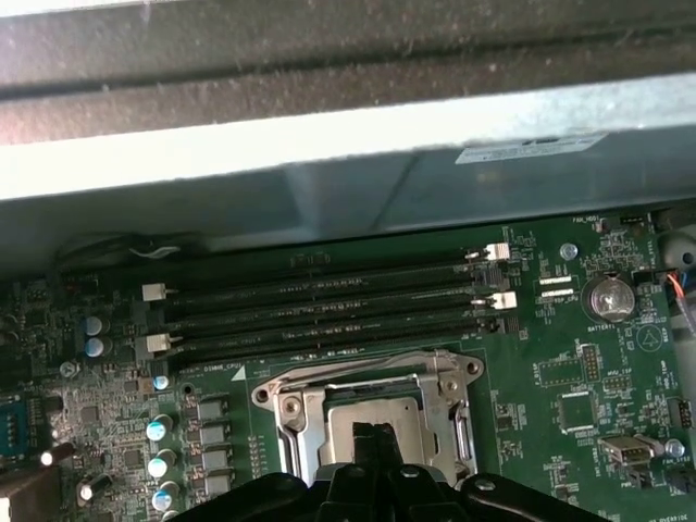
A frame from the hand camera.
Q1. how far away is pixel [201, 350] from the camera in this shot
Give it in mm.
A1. About 187 mm.

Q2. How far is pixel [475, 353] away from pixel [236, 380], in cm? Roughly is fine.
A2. Close to 11 cm.

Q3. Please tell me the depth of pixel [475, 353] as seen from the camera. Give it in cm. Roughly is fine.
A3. Looks like 19 cm.

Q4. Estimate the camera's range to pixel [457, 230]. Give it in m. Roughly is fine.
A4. 0.19 m.

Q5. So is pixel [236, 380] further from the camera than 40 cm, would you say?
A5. No.

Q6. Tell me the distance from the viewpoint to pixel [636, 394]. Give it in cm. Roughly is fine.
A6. Looks like 19 cm.

